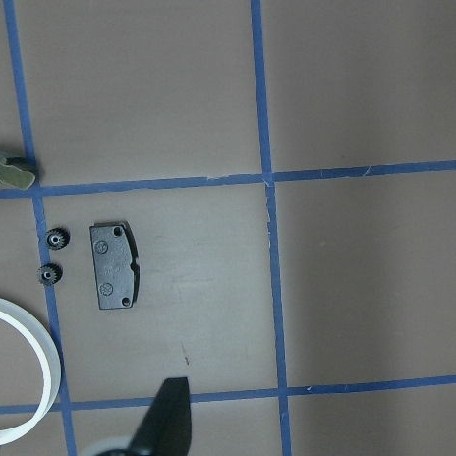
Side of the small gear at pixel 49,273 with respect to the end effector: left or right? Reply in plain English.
That's left.
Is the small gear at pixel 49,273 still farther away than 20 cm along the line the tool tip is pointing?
yep
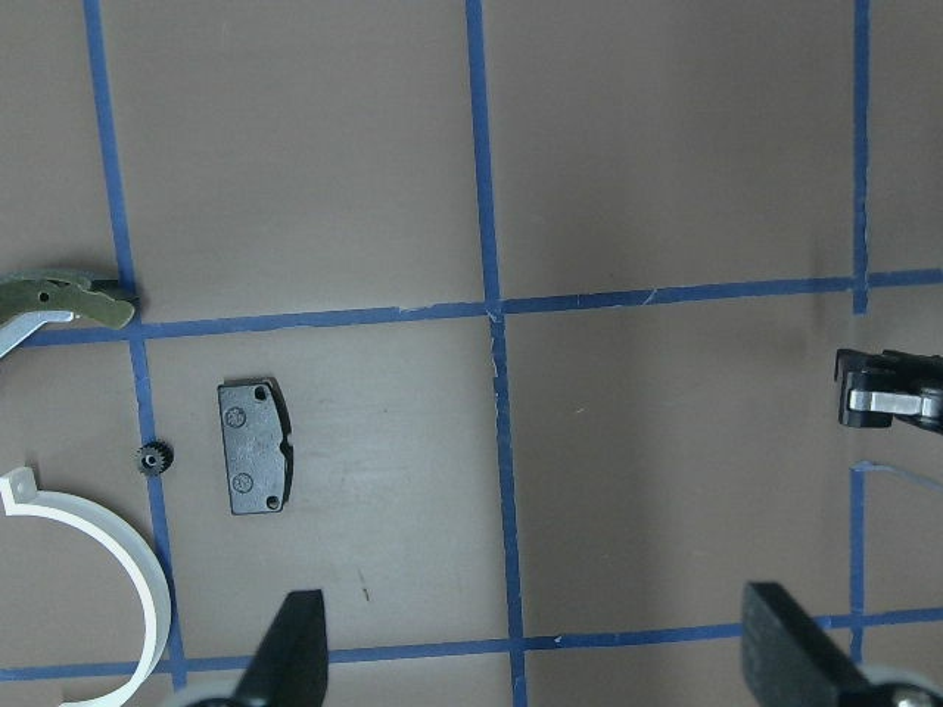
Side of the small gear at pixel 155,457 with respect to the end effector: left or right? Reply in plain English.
That's left.
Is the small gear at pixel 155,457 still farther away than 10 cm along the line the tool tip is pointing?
yep
